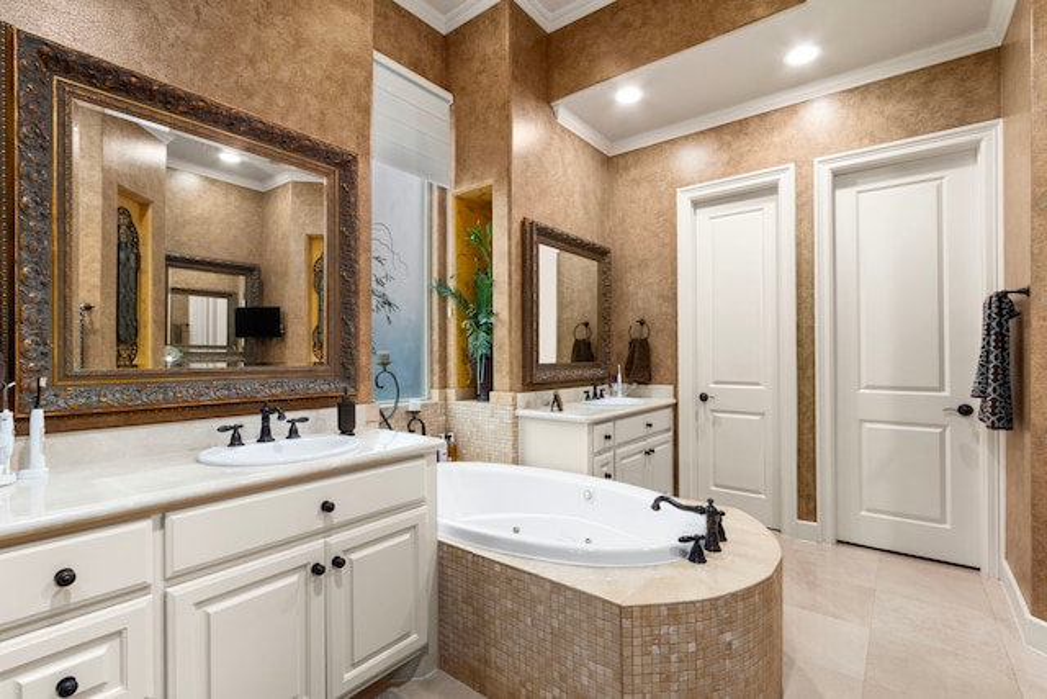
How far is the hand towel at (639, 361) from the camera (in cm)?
378.5
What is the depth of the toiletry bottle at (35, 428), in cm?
136.0
